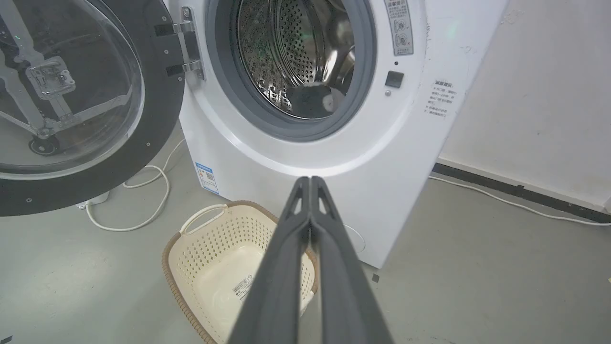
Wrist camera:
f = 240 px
Question: Does the spot at pixel (430, 289) sit beyond the 40 cm mark from the camera? Answer yes or no.
Answer: yes

Question: Is it the case that the spot at pixel (485, 72) lies farther from the camera than the spot at pixel (478, 139)? Answer yes or no.
Answer: no

Question: Which object, the spot at pixel (430, 180) or the spot at pixel (402, 287), has more distance to the camera?
Answer: spot at pixel (430, 180)

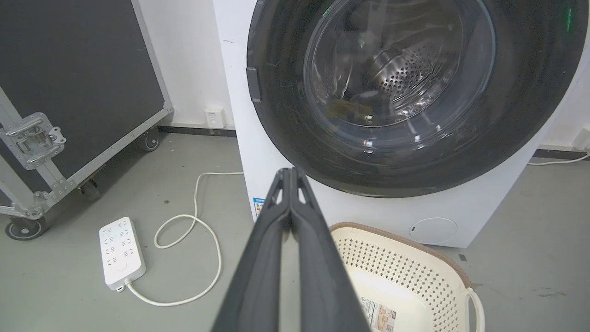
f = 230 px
Question: Does the spot at pixel (387, 113) sit beyond the 20 cm mark from the camera? Answer yes or no.
Answer: yes

Question: Is it the case that the spot at pixel (106, 311) lies farther from the camera than the spot at pixel (404, 32)? Answer yes or no.
Answer: yes

Question: Which object, the spot at pixel (474, 33) or the spot at pixel (188, 274), has more distance to the camera?
Answer: spot at pixel (188, 274)

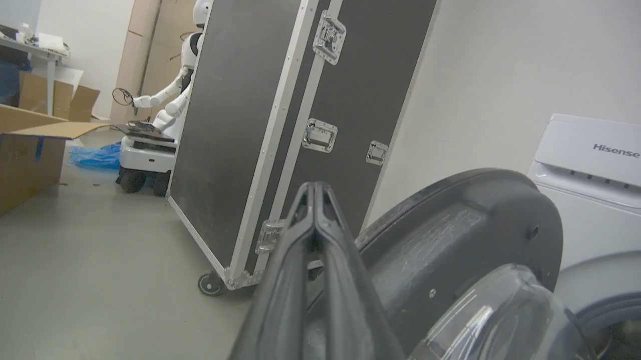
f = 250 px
Question: Does the spot at pixel (398, 289) sit beyond the 10 cm mark from the camera? Answer yes or no.
Answer: yes

